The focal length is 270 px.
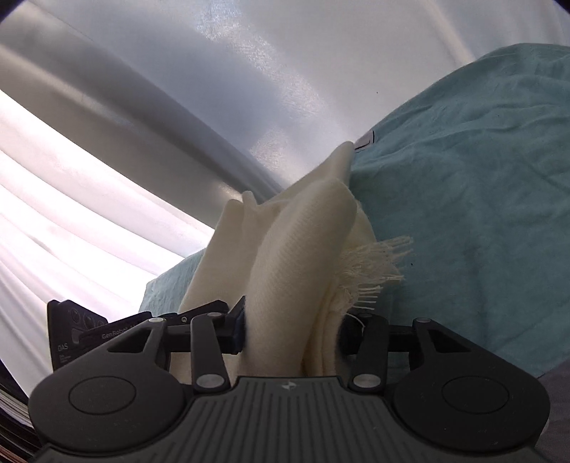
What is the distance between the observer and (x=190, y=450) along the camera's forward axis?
0.035 metres

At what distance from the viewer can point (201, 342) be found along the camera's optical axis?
0.075 m

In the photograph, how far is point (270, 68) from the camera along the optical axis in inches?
10.60

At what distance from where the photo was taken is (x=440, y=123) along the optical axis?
186 mm

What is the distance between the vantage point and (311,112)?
318 mm

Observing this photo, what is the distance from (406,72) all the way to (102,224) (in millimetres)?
671

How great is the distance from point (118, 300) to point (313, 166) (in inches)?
33.53

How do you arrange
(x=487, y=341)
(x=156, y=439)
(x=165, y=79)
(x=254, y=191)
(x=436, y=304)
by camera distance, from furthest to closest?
(x=254, y=191), (x=165, y=79), (x=436, y=304), (x=487, y=341), (x=156, y=439)

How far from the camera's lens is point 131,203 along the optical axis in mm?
467

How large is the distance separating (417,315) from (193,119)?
1.179ft

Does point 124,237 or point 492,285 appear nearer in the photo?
point 492,285

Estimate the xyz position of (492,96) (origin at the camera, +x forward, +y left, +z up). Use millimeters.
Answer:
(148, -167, 122)

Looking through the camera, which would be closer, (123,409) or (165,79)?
(123,409)

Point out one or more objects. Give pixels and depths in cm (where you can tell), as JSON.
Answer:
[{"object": "frayed fringe", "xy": [374, 266]}, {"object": "curtain", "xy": [178, 89], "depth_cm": 28.9}, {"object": "cream knitted cloth", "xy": [285, 255]}, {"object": "bed", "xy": [481, 160], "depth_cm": 13.6}]

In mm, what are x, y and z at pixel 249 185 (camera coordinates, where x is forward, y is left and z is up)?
(424, 67, 95)

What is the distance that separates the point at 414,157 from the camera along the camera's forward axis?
0.184m

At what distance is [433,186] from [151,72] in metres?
0.353

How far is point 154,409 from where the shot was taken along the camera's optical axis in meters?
0.043
